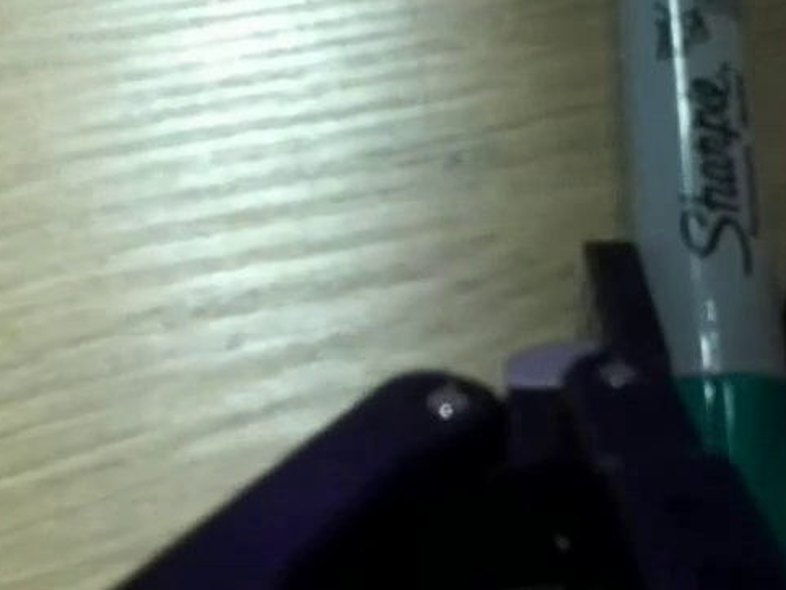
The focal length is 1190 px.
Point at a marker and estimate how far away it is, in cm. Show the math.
Pixel: (697, 218)
Opposite edges: (630, 231), (764, 213)
Apparent span = √((764 − 630)² + (231 − 213)²) = 135 px
Actual span ≈ 1.9 cm
Depth = focal length × actual span / apparent span = 1190 × 1.9 / 135 = 16.7 cm
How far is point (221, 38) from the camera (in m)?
0.194
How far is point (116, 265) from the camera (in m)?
0.181
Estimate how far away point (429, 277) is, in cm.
18.4
